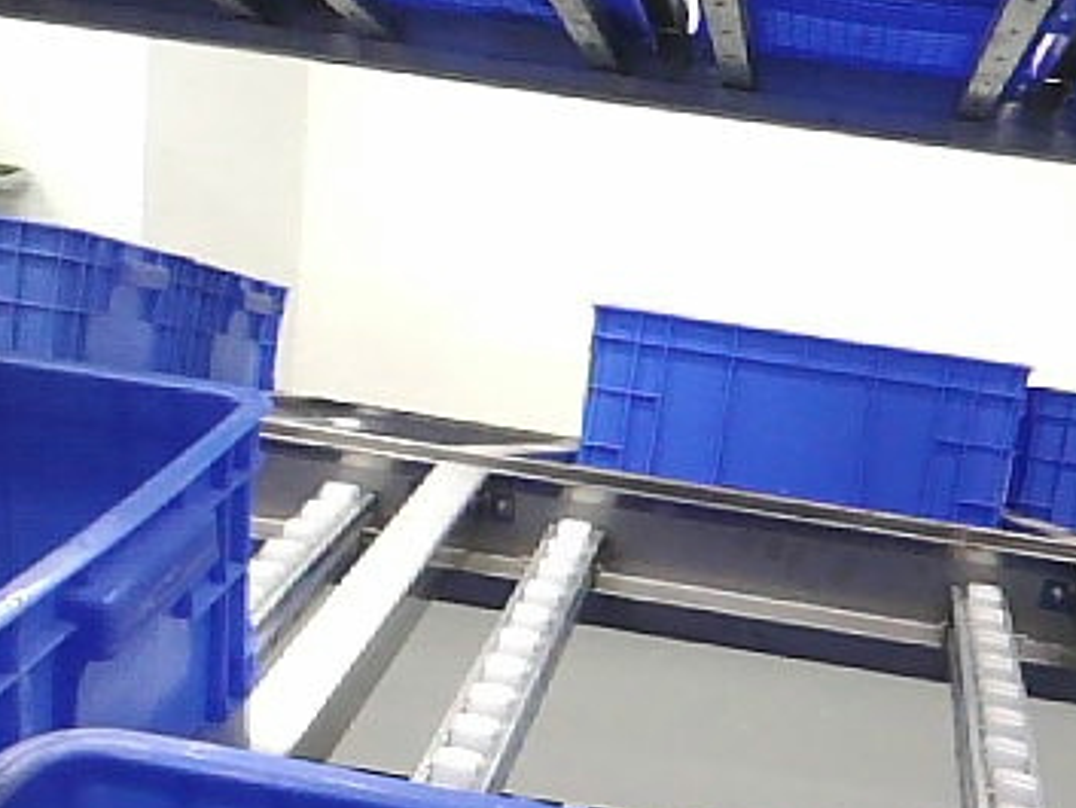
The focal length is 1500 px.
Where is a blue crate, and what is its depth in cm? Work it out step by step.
Position in the image: (900, 431)
Edge pixels: (589, 386), (1014, 447)
Apparent size = √((1014 - 589)² + (447 - 386)²) = 429 px
Actual size ≈ 42.7 cm
Depth = focal length · actual size / apparent size = 1500 · 42.7 / 429 = 149.3 cm
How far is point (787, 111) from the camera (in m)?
2.06
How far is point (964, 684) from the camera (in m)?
0.97
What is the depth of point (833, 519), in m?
1.13
